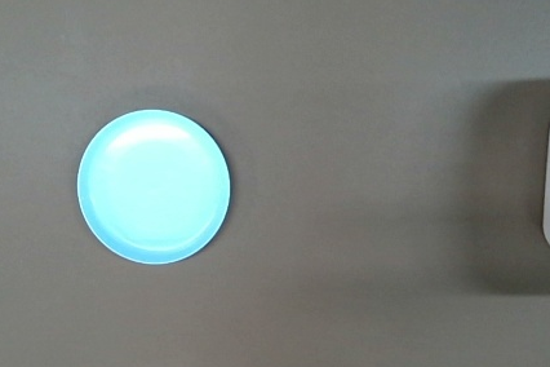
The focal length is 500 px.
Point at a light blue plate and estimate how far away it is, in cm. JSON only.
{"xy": [155, 181], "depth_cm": 61.0}
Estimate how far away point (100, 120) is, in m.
0.608
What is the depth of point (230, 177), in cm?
61.1
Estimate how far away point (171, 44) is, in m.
0.589
